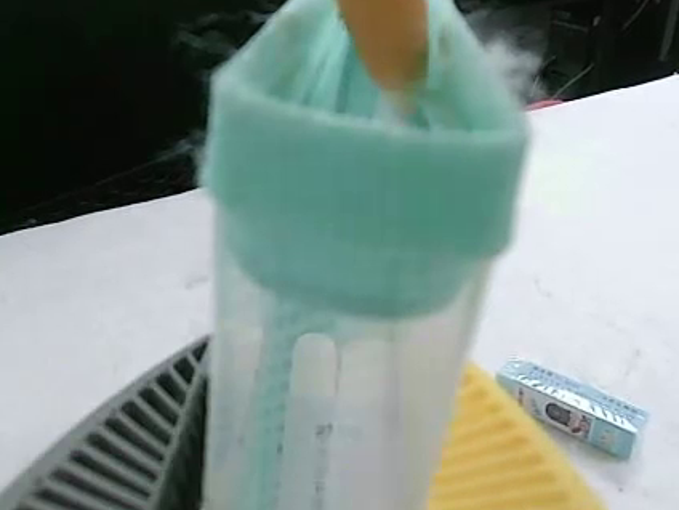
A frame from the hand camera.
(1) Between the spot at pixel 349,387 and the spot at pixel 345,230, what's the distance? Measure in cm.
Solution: 2.3 centimetres
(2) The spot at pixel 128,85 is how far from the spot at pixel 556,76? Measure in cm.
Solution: 196.0 centimetres
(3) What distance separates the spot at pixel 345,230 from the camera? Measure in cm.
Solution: 7.5 centimetres
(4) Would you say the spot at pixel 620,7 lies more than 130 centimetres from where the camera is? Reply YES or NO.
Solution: YES
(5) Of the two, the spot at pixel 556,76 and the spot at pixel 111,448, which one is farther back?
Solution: the spot at pixel 556,76
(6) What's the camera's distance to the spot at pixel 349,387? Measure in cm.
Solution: 8.9 centimetres
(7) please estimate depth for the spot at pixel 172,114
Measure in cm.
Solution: 71.7 centimetres
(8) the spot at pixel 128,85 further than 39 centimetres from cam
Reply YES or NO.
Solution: YES
